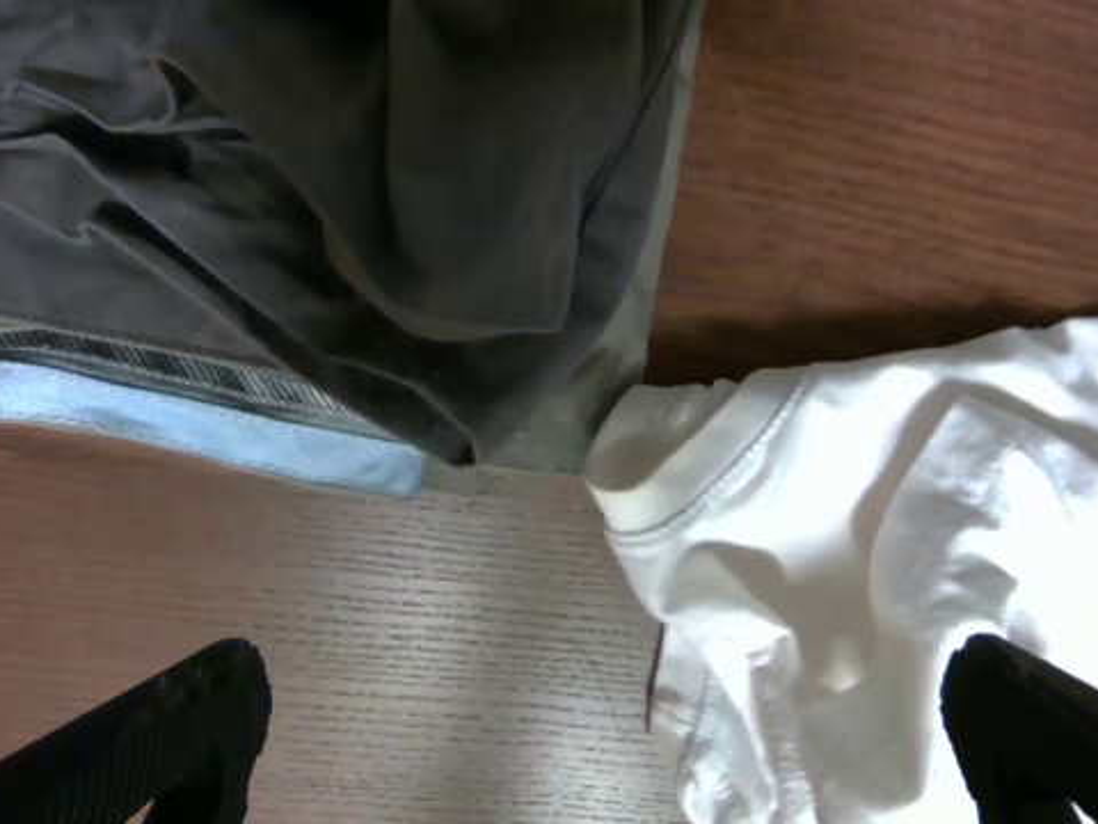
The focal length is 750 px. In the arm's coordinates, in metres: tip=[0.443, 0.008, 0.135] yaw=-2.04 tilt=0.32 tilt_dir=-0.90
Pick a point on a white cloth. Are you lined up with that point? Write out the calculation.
White cloth: at (1053, 488)
Where the gripper would land: (549, 455)
Error right in the image ~ 0.140 m
Error up in the image ~ -0.005 m
Image right, in the arm's axes = (cos(yaw), sin(yaw)) = (cos(-2.04), sin(-2.04)) = (-0.452, -0.892)
Image up, in the arm's axes = (-sin(yaw), cos(yaw)) = (0.892, -0.452)
Move = error right * image right + error up * image up = 0.140 * (-0.452, -0.892) + (-0.005) * (0.892, -0.452) = (-0.068, -0.123) m
Target = tip + move = (0.443, 0.008) + (-0.068, -0.123) = (0.375, -0.115) m
Length of the move = sqrt((-0.068)**2 + (-0.123)**2) = 0.141 m
Lined up (within 0.02 m)? 0.141 >= 0.02, so no
